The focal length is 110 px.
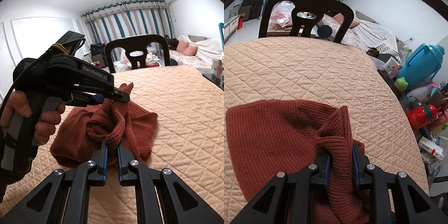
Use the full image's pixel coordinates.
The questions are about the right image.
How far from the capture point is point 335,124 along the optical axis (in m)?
0.110

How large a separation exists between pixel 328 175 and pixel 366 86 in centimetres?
26.7

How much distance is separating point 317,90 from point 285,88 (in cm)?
6.4

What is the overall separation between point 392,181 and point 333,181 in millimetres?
52

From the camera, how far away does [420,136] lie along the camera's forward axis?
0.360 metres

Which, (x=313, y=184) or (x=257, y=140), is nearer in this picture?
(x=313, y=184)

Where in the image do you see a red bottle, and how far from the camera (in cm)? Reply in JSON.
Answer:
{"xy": [420, 117], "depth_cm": 30.1}

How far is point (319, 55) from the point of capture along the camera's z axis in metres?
0.268

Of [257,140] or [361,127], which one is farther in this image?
[361,127]

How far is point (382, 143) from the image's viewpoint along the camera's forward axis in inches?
8.70

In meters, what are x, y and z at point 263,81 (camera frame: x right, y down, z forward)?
(-0.138, -0.061, 0.163)

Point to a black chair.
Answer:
(306, 18)

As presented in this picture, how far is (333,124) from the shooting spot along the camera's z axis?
0.110 metres

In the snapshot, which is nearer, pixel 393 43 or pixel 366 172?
pixel 366 172

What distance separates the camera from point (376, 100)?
0.941 ft

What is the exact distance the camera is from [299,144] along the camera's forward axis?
0.128m

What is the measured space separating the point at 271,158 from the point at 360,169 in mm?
106

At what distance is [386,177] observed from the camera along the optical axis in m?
0.064

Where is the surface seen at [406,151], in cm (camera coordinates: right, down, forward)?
(21.1, 11.7, 25.2)

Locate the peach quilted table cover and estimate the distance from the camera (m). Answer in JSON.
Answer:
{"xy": [290, 69], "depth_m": 0.204}

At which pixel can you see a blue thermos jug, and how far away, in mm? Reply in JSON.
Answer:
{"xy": [423, 65], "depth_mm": 351}

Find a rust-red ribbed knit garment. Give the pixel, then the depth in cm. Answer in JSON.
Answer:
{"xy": [270, 138], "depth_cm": 11.2}
